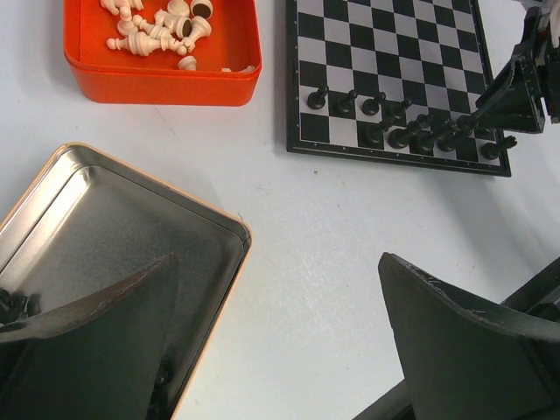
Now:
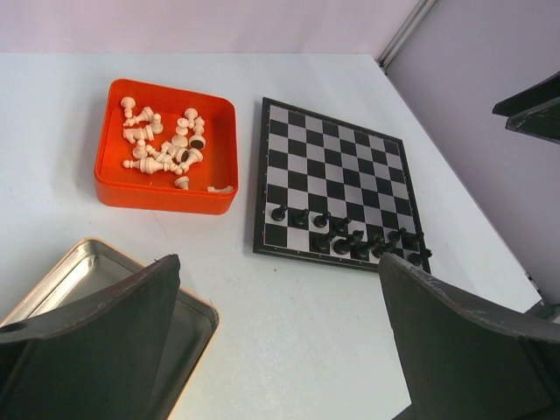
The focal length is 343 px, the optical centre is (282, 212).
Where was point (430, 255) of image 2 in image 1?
[513, 144]
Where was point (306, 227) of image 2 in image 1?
[353, 116]
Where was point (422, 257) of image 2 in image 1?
[499, 149]
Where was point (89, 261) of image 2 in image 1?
[84, 174]
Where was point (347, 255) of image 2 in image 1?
[406, 150]
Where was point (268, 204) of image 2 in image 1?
[302, 87]
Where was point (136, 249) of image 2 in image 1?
[141, 156]
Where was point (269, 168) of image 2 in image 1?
[300, 39]
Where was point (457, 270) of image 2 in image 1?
[539, 162]
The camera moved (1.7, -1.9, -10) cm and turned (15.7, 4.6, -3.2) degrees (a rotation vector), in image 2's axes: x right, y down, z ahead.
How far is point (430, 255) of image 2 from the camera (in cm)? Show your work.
Same point in image 1: (513, 144)
Lens distortion: small
Corrected for the turn = (513, 144) rotated by (-15.7, -4.6, 3.2) degrees = (473, 251)
Parallax in x = 473 - 430 = 43 px
Pixels from centre = 473 - 282 = 191 px
Depth = (focal length × move right - pixels from centre × move ahead) / parallax = (343 × 1.7 - 191 × (-10)) / 43 = (583.1 - (-1910)) / 43 = 2493.1 / 43 = 58.0 cm
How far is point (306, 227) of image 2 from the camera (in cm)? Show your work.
Same point in image 1: (353, 116)
Lens distortion: small
Corrected for the turn = (353, 116) rotated by (-15.7, -4.6, 3.2) degrees = (325, 216)
Parallax in x = 325 - 306 = 19 px
Pixels from centre = 325 - 282 = 43 px
Depth = (focal length × move right - pixels from centre × move ahead) / parallax = (343 × 1.7 - 43 × (-10)) / 19 = (583.1 - (-430)) / 19 = 1013.1 / 19 = 53.3 cm
